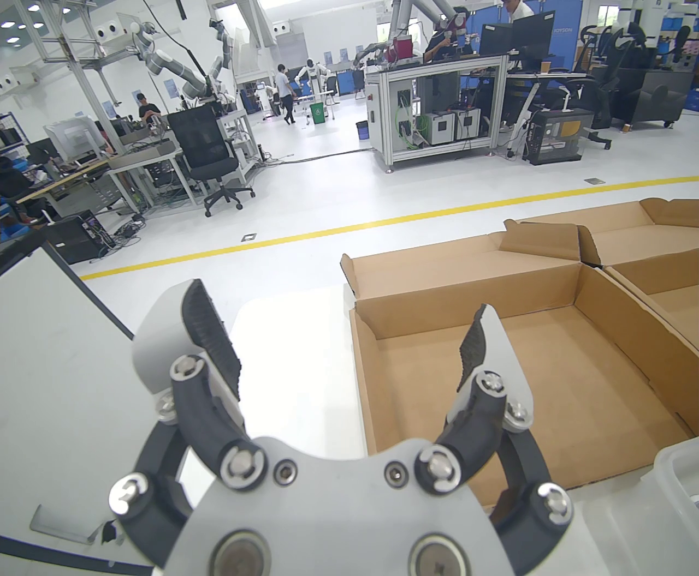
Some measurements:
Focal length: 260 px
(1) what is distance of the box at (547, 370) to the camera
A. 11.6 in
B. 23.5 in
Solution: A
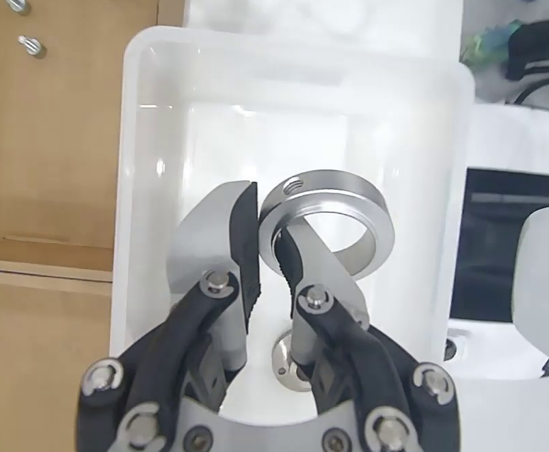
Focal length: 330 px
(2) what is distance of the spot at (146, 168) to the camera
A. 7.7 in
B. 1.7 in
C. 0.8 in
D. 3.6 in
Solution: A
